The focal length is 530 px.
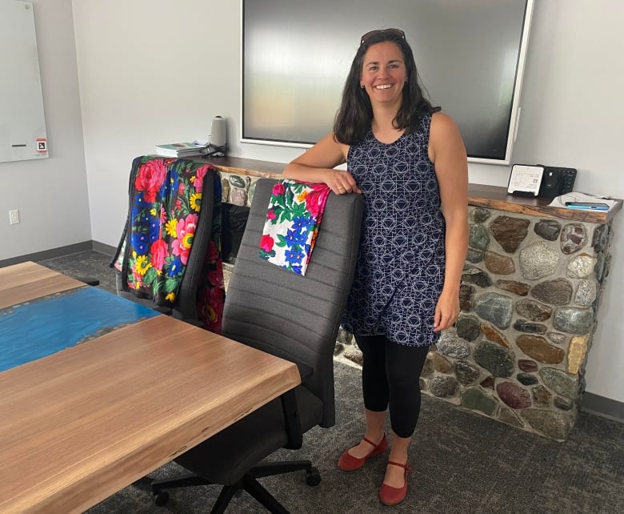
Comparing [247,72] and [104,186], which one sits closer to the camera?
[247,72]

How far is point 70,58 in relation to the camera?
13.9 ft

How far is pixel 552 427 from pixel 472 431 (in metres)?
0.33

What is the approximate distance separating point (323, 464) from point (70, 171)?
3443 millimetres

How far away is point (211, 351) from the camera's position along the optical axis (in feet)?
4.33

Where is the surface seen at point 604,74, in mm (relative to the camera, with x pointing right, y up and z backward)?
(1172, 732, -2139)

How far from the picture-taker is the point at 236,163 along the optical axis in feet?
10.1

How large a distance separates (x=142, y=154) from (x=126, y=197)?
0.40 meters

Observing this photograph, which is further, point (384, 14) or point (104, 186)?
point (104, 186)

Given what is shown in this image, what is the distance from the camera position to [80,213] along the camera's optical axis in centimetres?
454

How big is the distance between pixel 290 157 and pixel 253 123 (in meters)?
0.30

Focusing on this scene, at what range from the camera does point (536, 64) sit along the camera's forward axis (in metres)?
2.27

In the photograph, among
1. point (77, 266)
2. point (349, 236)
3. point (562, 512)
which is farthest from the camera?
point (77, 266)

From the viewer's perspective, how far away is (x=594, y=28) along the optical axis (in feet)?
6.98

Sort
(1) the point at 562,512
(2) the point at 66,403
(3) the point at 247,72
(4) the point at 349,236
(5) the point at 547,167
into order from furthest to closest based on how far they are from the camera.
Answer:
(3) the point at 247,72 > (5) the point at 547,167 > (1) the point at 562,512 > (4) the point at 349,236 > (2) the point at 66,403

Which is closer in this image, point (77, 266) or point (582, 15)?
point (582, 15)

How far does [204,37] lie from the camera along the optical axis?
11.1ft

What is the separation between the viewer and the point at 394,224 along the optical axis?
162 cm

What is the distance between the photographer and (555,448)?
2.22 metres

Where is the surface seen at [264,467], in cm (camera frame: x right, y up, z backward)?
(-16, -71, -179)

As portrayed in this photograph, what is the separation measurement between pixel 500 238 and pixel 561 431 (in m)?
0.86

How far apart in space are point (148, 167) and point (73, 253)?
9.21 feet

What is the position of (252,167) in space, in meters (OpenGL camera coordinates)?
(-0.33, 0.49, -2.93)
